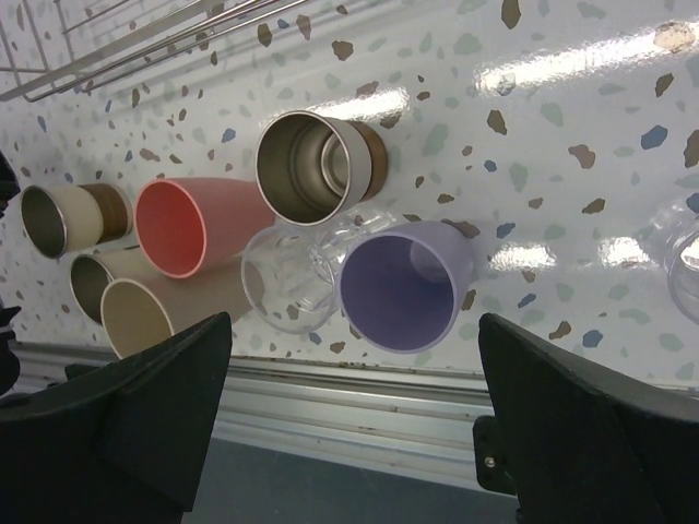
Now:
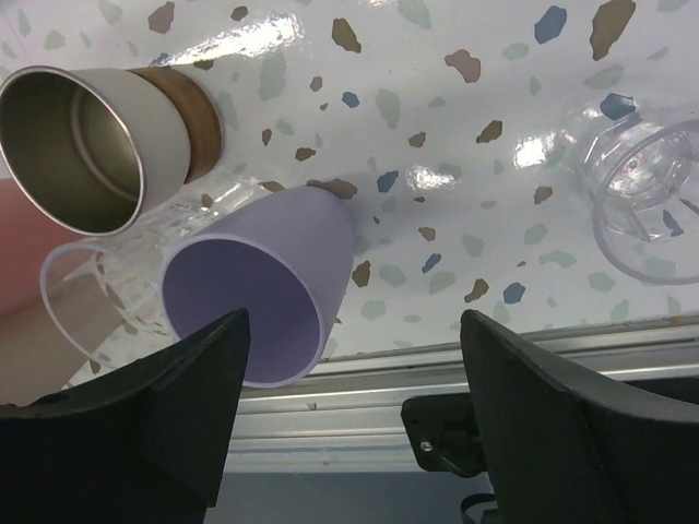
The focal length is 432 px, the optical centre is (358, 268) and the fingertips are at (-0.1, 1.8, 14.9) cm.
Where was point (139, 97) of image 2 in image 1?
[354, 139]
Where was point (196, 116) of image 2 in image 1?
[377, 158]
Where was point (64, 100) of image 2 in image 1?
[296, 133]
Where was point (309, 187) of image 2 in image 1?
[443, 223]
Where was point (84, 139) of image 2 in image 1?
[294, 161]
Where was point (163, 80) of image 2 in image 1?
[362, 130]
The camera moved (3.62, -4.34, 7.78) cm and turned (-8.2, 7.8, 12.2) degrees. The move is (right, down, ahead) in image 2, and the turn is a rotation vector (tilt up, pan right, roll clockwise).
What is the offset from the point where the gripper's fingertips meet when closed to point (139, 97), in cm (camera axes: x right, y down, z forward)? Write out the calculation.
Same point in image 1: (354, 139)
Lens distortion: small
Corrected for the turn = (354, 139) rotated by (8.2, -7.8, -12.2) degrees = (257, 77)
Shift in x = 257 - 139 = 118 px
Pixels from centre = 257 - 358 = -101 px
Depth = (focal length * move right - pixels from centre * move ahead) / shift = (432 * 3.62 - (-101) * 7.78) / 118 = (1563.84 - (-785.78)) / 118 = 2349.62 / 118 = 19.9 cm
Right of the camera ≈ -10.2 cm
Down from the camera ≈ -8.0 cm
Offset = (right, down, depth) - fingertips = (-10.2, -8.0, 19.9) - (-0.1, 1.8, 14.9) = (-10.1, -9.8, 5.0) cm
Between the fingers? no
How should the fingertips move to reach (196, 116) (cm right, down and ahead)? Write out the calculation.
Same point in image 1: (377, 158)
Lens distortion: small
Corrected for the turn = (377, 158) rotated by (8.2, -7.8, -12.2) degrees = (286, 93)
Shift in x = 286 - 196 = 90 px
Pixels from centre = 286 - 358 = -72 px
Depth = (focal length * move right - pixels from centre * move ahead) / shift = (432 * 3.62 - (-72) * 7.78) / 90 = (1563.84 - (-560.16)) / 90 = 2124 / 90 = 23.6 cm
Right of the camera ≈ -9.0 cm
Down from the camera ≈ -8.4 cm
Offset = (right, down, depth) - fingertips = (-9.0, -8.4, 23.6) - (-0.1, 1.8, 14.9) = (-8.9, -10.2, 8.7) cm
Between the fingers? no
